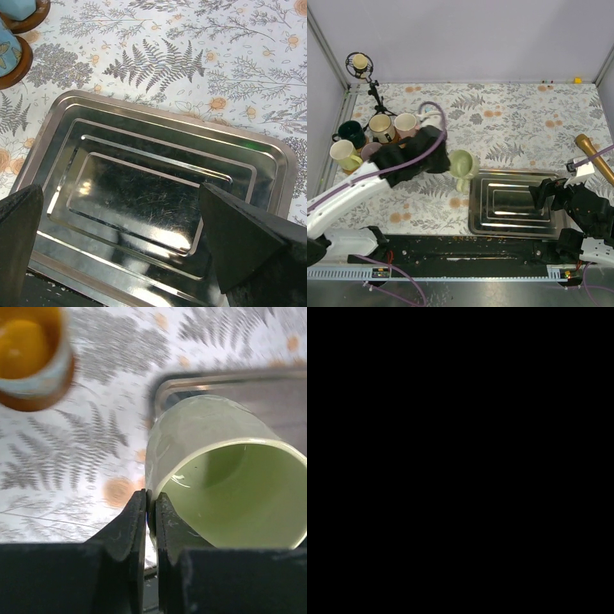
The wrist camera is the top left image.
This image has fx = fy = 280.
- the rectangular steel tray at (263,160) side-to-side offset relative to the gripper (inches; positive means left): -7.1
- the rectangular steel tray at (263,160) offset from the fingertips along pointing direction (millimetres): 138
